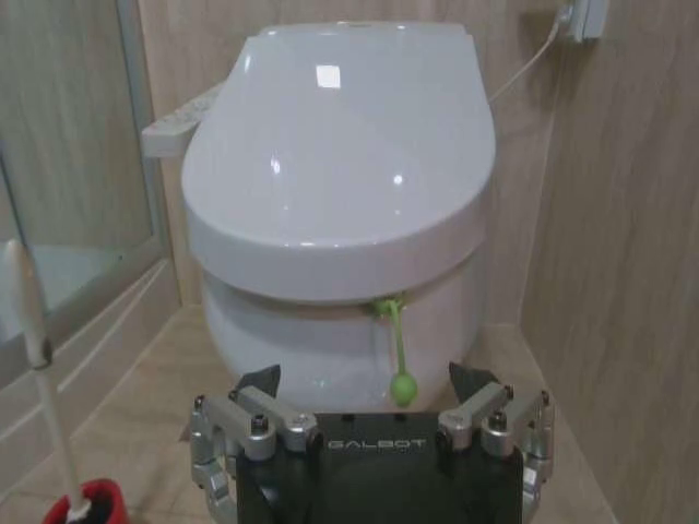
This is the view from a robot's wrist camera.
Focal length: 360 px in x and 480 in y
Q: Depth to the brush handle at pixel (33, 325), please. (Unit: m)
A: 0.433 meters
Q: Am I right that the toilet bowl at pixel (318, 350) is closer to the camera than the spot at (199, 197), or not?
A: Yes
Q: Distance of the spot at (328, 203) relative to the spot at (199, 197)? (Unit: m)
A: 0.120 meters
